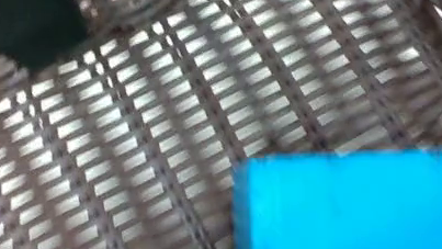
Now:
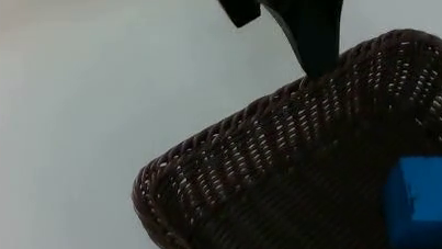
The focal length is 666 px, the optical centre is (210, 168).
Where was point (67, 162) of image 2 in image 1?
hidden
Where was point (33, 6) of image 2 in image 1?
out of view
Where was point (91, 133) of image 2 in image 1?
hidden
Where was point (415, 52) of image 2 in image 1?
out of view
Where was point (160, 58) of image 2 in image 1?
out of view
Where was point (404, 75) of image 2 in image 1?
out of view
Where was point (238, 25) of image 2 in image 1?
out of view
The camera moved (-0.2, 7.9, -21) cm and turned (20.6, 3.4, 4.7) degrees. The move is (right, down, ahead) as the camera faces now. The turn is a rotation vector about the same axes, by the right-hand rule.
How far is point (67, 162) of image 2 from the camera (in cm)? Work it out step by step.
Same point in image 1: hidden, so can't triangulate
Depth by eye: about 54.4 cm
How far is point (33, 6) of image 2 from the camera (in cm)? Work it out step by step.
Same point in image 1: out of view, so can't triangulate
Depth by eye: about 64.5 cm
